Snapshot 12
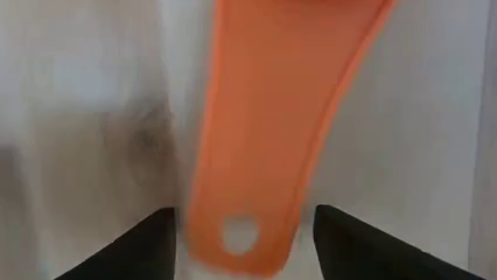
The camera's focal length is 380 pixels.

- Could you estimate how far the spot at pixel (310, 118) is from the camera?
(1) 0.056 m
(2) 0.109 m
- (2)
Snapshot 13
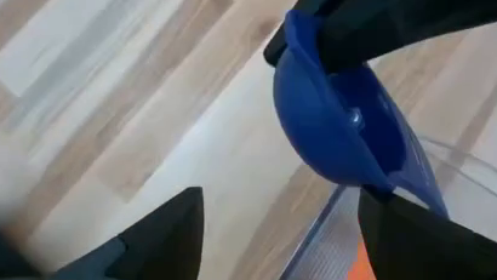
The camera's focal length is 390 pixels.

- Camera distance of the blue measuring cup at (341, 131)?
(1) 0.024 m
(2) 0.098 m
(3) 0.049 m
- (2)
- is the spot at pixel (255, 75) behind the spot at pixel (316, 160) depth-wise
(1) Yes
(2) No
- (1)
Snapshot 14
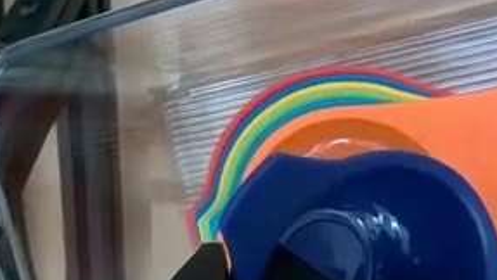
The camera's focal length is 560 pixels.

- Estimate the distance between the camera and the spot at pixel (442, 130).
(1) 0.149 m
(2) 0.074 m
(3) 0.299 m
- (1)
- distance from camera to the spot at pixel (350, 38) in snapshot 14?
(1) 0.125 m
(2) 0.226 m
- (2)
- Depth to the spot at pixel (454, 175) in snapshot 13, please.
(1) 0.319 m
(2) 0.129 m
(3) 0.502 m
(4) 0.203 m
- (1)
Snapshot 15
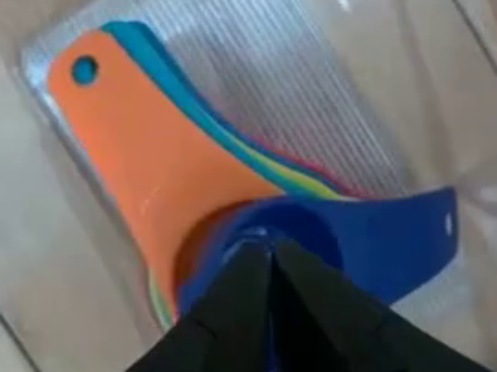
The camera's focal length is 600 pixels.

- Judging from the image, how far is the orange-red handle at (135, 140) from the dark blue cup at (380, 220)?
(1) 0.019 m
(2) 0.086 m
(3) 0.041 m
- (2)
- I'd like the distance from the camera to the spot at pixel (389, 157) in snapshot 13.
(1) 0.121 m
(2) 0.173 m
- (1)
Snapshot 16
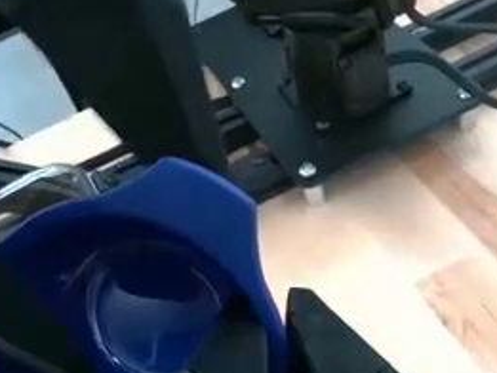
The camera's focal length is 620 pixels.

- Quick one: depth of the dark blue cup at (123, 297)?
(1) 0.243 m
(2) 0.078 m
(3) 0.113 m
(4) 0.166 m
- (3)
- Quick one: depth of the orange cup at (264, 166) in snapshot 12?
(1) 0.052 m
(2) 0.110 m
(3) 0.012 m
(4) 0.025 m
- (2)
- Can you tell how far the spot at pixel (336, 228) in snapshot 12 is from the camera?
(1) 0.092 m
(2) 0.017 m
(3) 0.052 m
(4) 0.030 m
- (1)
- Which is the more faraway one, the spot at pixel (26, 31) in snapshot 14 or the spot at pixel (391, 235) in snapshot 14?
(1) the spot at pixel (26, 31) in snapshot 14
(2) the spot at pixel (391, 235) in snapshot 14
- (1)
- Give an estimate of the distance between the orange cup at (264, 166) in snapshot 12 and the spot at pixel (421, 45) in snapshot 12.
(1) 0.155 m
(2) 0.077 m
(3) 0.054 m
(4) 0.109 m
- (3)
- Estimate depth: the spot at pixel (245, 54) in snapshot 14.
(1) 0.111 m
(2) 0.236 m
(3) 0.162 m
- (2)
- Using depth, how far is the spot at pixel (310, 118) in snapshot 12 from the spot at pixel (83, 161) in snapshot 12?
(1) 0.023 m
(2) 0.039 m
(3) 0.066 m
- (3)
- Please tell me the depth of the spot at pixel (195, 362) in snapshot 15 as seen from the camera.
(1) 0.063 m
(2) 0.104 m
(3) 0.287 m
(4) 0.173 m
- (1)
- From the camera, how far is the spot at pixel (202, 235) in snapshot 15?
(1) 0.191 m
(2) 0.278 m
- (1)
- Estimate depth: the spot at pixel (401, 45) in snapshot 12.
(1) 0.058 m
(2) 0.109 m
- (2)
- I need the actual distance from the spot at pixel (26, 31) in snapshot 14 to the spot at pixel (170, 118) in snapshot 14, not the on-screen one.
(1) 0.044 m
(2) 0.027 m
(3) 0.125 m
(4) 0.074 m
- (4)
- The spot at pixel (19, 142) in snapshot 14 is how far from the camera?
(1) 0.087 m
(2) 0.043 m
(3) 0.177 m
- (3)
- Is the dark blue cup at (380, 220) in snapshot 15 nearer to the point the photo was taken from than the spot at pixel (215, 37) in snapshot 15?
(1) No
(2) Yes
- (2)
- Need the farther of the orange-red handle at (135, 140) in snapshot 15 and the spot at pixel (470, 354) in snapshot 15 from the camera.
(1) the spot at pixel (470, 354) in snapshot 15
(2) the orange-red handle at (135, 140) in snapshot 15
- (1)
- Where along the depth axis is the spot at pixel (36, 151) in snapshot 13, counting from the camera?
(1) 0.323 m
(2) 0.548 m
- (1)
